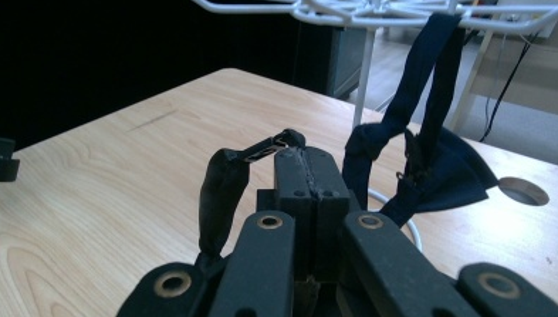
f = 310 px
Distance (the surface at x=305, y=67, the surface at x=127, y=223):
128.5 centimetres
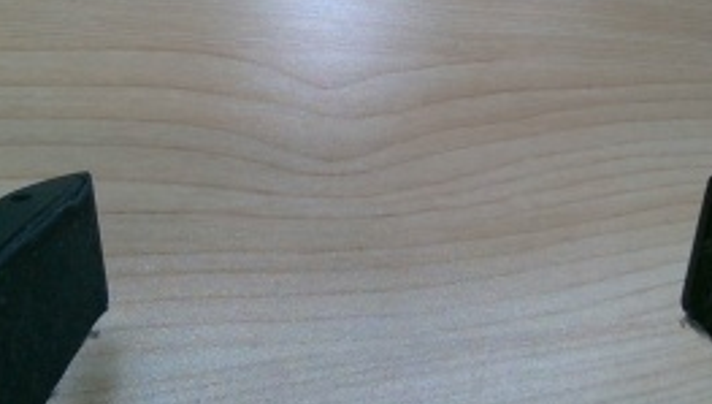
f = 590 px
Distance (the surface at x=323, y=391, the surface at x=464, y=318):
3.5 centimetres
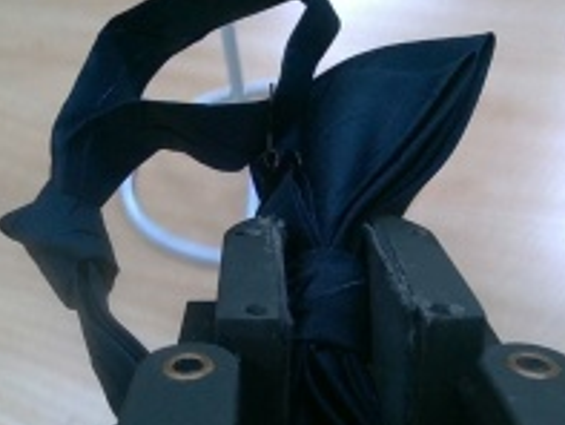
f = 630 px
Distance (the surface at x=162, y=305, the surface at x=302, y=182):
12.7 centimetres
